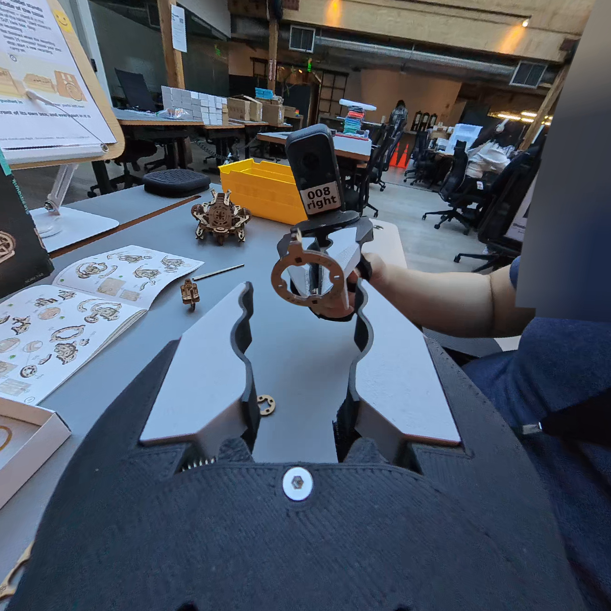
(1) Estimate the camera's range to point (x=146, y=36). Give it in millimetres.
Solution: 4526 millimetres
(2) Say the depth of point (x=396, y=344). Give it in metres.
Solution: 0.089 metres
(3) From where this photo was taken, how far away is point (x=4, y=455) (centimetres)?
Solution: 19.1 centimetres
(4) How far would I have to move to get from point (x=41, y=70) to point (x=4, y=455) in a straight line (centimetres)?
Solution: 50.4 centimetres
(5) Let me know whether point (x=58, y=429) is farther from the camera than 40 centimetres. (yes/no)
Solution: No
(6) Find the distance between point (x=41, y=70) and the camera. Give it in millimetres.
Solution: 366 millimetres
